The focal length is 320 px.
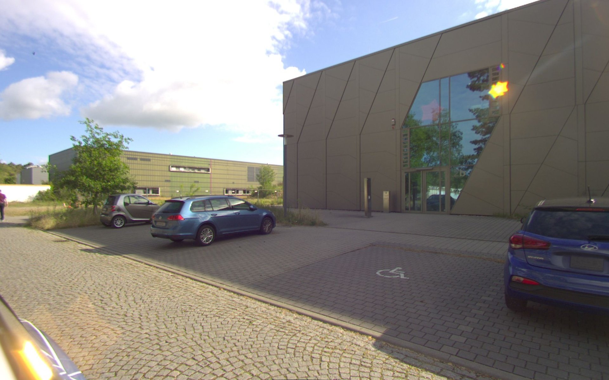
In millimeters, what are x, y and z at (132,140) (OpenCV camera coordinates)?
(-9637, -2713, 18192)

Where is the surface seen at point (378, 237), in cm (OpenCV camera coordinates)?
(252, 152, 1014)

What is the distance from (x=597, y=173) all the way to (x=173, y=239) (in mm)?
16729

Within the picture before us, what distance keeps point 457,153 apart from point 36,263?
1712 inches

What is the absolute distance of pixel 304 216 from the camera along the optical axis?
14.5m

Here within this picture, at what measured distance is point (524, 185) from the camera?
14928 mm

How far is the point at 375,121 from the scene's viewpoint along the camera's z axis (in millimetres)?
20012

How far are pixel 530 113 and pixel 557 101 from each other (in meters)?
1.07

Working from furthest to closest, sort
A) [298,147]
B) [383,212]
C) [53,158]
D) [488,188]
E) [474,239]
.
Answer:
[53,158]
[298,147]
[383,212]
[488,188]
[474,239]

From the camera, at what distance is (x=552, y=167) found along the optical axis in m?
14.2

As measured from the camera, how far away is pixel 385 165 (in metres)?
19.4

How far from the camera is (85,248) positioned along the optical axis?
974 cm

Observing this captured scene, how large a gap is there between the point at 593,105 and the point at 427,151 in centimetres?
2880

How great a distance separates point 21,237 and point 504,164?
824 inches

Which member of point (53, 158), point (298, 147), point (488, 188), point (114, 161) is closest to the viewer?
point (488, 188)

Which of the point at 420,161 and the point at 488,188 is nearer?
the point at 488,188

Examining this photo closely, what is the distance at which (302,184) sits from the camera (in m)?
23.8

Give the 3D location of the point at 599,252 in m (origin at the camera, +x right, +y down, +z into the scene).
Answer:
(3.04, 0.63, 3.21)

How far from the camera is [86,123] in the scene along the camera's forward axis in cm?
1729

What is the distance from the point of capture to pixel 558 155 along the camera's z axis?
46.3ft

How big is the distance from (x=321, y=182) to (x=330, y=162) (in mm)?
1554

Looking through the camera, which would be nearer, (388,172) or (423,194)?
(423,194)
